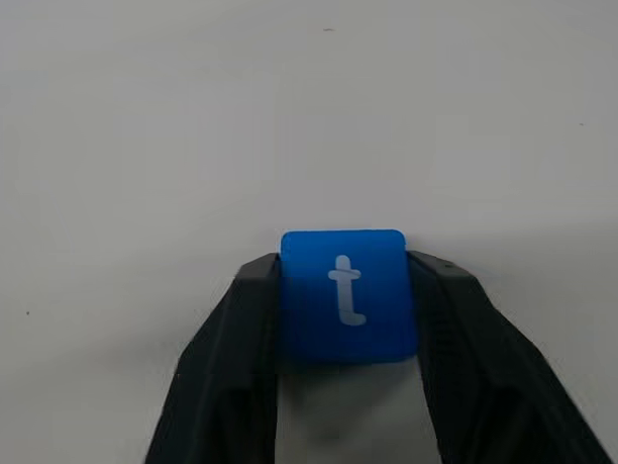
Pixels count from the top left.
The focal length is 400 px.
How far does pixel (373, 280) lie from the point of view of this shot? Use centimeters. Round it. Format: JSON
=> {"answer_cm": 9}
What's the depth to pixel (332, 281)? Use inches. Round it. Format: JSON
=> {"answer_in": 4}
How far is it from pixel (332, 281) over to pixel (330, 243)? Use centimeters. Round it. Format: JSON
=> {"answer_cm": 1}
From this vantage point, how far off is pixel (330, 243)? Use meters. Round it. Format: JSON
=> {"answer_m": 0.10}
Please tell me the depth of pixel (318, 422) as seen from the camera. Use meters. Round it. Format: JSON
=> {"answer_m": 0.09}
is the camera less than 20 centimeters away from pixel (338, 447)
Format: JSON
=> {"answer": true}
